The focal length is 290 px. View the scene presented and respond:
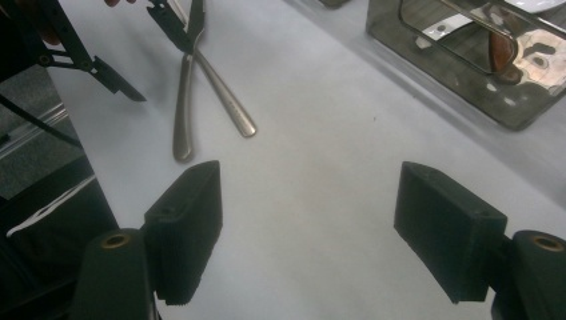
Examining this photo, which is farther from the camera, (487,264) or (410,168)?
(410,168)

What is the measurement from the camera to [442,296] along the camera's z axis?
6.58 inches

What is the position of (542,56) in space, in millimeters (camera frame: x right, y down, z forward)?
(141, -56, 157)

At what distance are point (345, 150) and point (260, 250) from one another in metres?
0.09

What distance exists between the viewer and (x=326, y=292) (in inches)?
6.92

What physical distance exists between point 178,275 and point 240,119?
181 millimetres

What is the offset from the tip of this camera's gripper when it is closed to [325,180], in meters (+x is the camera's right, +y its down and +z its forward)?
(0.021, 0.008, 0.095)

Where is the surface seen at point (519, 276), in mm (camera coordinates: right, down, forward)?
(47, 23, 58)

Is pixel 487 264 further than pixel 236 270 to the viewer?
No

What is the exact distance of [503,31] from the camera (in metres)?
0.16

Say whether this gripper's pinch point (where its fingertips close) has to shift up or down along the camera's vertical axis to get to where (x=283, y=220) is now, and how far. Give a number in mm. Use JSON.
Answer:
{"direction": "down", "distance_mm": 35}

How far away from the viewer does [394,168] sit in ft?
0.67

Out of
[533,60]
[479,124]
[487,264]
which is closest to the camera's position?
[487,264]

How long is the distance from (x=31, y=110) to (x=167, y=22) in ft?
4.41

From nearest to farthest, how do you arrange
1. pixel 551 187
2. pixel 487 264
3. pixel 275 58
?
pixel 487 264 < pixel 551 187 < pixel 275 58

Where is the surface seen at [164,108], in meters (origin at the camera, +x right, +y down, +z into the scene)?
(-0.104, -0.045, 0.255)

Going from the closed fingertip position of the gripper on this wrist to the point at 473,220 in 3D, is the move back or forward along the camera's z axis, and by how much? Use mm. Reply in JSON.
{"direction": "back", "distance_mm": 46}

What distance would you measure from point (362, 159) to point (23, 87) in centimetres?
159.0

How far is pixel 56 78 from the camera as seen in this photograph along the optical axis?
11.42 inches

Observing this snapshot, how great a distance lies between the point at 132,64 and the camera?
0.932 ft

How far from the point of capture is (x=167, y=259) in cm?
6.7

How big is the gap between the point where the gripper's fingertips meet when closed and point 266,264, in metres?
0.10

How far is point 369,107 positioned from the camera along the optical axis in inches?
9.01

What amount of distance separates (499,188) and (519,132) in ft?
0.16

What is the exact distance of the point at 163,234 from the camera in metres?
0.07

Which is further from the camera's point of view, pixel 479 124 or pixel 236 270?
pixel 479 124

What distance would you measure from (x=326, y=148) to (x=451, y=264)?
0.488ft
